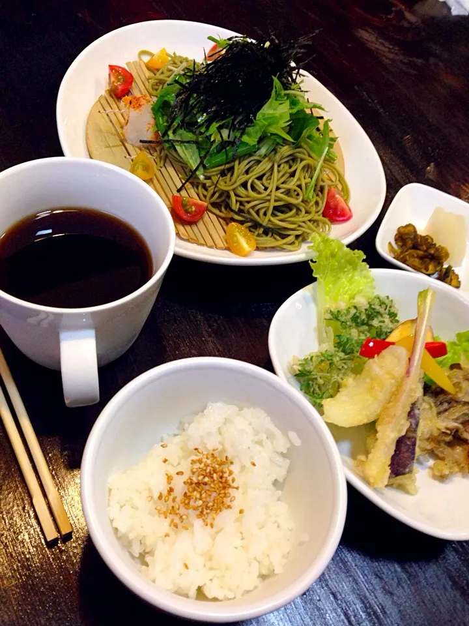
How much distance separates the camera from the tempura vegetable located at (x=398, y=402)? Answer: Approx. 35 centimetres
